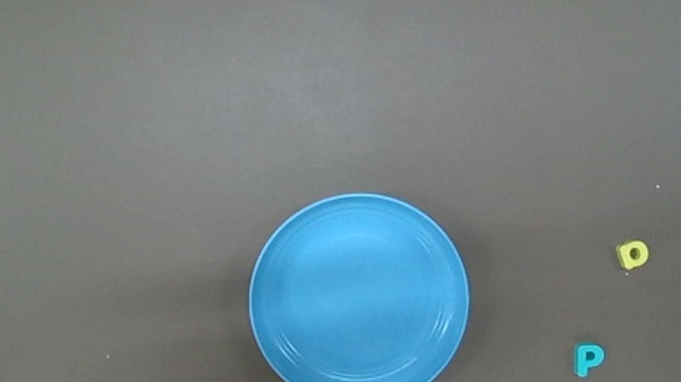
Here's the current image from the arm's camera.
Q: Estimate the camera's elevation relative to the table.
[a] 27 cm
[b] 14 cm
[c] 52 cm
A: [c]
